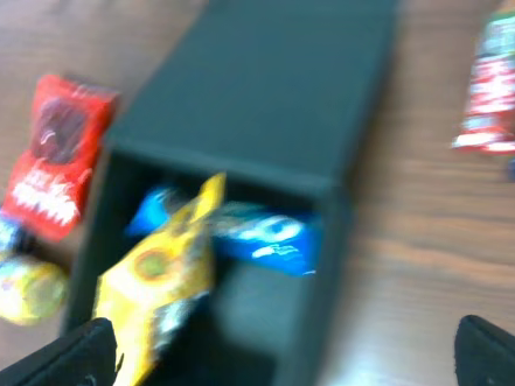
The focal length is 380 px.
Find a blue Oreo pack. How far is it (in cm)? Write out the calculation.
Pixel: (264, 237)
Edge pixels: (260, 263), (271, 210)
Apparent size = √((271 - 260)² + (263 - 210)²) = 54 px
Physical size ≈ 4.2 cm
Depth = focal length · physical size / apparent size = 380 · 4.2 / 54 = 29.6 cm
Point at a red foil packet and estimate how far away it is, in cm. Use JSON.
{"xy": [71, 105], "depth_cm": 40.9}
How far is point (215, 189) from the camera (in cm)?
29.8
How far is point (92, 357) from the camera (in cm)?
8.4
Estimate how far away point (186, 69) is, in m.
0.343
